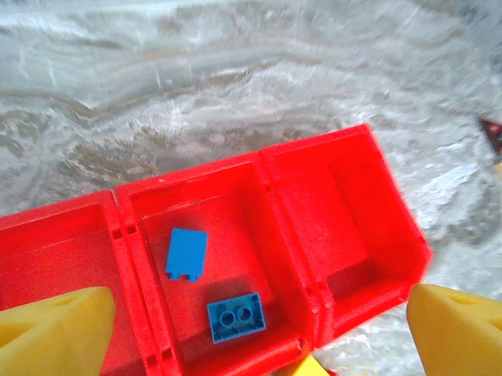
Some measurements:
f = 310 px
Q1. Is the smooth-backed blue brick at (x=187, y=254) small enough across to fit a 1.3 centimeters opening?
A1. No

Q2. Kindly provide the distance between the hollow-side-up blue brick at (x=236, y=317) and the smooth-backed blue brick at (x=187, y=254). Measure in centimeters.
A2. Approx. 7.2 centimeters

